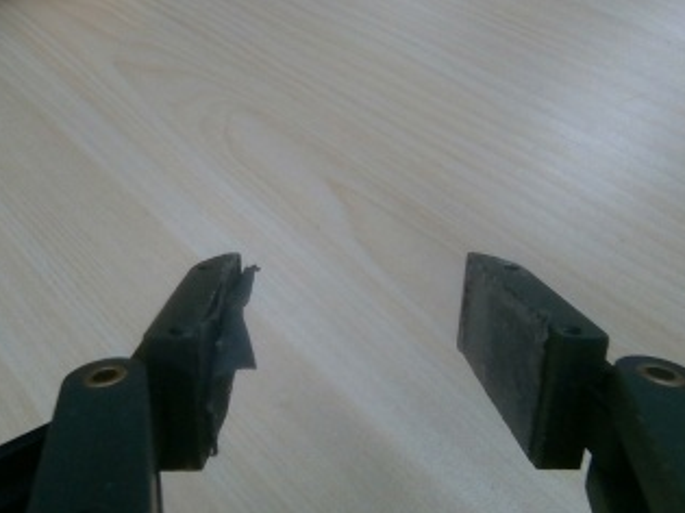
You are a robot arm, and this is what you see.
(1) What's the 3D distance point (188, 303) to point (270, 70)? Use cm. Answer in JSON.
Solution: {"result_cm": 22.4}
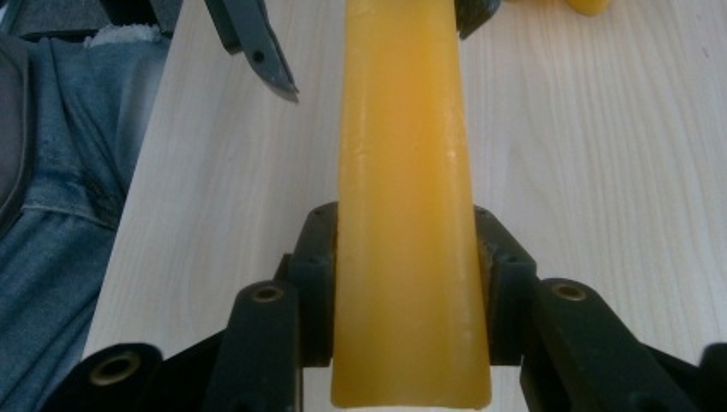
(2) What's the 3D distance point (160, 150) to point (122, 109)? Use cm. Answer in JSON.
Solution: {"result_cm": 4.6}
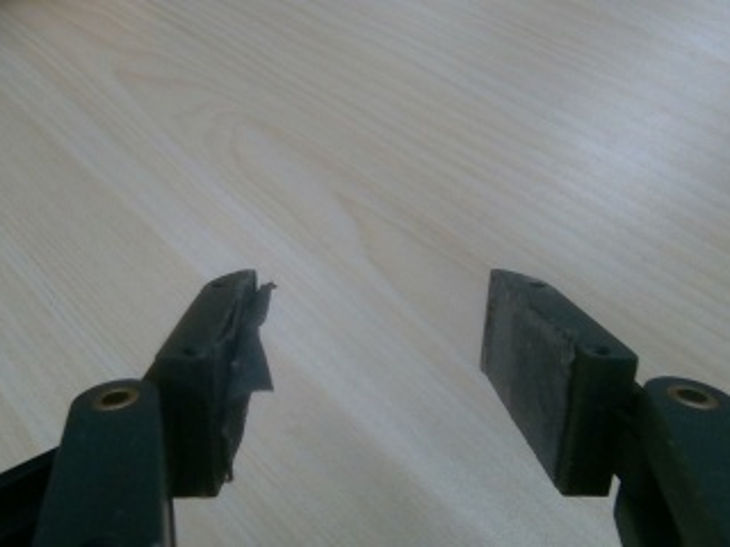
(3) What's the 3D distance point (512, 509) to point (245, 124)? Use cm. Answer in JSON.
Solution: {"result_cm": 20.6}
